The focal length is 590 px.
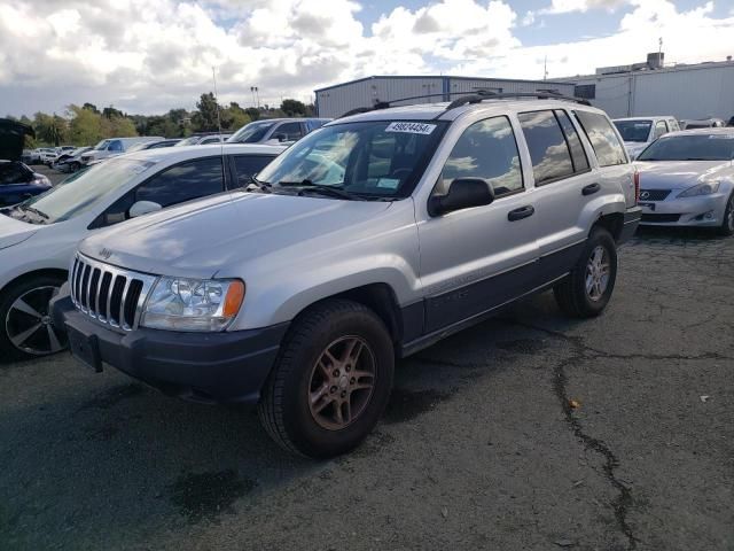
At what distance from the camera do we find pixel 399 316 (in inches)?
133

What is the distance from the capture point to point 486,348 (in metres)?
4.65

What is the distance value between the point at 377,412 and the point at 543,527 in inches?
42.0

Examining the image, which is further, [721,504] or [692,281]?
[692,281]

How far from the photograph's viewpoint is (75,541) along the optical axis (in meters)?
2.61

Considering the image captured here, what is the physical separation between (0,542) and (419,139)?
303 cm

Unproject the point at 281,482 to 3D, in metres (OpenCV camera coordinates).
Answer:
(-0.43, 1.04, 3.00)

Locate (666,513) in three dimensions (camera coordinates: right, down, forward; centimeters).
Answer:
(134, 106, 265)

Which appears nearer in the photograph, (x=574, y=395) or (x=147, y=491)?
(x=147, y=491)

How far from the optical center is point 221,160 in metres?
5.56

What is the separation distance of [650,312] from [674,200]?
353 centimetres

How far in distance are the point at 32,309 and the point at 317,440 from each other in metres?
2.81

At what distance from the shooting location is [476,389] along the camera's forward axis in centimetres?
394

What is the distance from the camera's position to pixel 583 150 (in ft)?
16.0

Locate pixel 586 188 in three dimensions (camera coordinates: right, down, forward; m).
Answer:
(1.76, -0.69, 4.75)

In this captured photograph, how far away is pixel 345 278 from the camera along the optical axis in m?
3.01

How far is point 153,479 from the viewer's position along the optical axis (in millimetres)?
3057

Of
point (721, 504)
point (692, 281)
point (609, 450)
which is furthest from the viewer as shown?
point (692, 281)

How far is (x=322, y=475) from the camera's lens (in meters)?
3.04

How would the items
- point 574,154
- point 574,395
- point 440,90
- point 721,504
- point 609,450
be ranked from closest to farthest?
point 721,504, point 609,450, point 574,395, point 574,154, point 440,90

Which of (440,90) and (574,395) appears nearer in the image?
(574,395)

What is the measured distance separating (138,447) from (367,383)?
1367 millimetres

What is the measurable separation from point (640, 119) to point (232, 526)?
47.9ft
